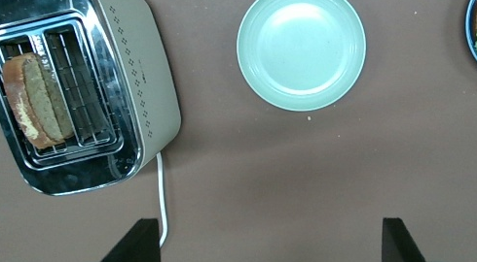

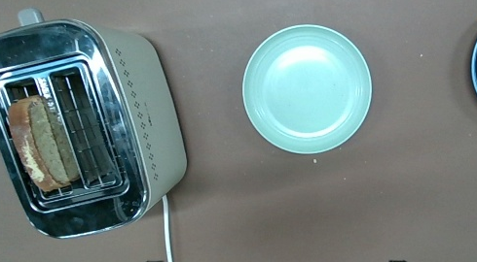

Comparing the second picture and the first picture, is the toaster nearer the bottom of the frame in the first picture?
No.
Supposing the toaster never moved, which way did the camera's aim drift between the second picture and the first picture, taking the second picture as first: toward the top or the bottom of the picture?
The bottom.
